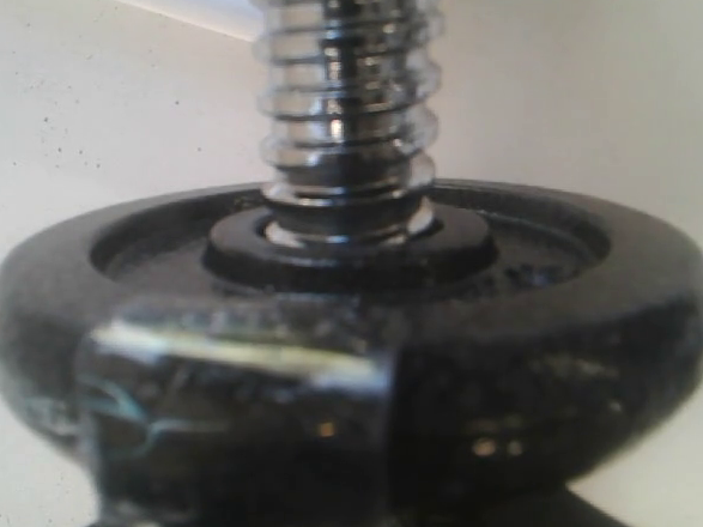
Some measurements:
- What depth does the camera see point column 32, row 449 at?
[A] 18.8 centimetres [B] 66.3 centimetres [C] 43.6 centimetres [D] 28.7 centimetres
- [A]
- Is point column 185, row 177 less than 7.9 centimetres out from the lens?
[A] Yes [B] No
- [B]
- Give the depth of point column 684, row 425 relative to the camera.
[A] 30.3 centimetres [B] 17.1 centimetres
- [B]
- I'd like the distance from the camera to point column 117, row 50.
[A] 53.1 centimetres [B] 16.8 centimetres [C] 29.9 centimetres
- [B]
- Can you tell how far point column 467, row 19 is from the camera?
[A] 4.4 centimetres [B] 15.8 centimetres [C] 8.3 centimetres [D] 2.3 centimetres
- [B]
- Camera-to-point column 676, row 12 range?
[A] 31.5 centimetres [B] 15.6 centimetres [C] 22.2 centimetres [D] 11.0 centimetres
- [B]
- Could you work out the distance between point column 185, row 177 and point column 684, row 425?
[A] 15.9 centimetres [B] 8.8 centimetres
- [A]
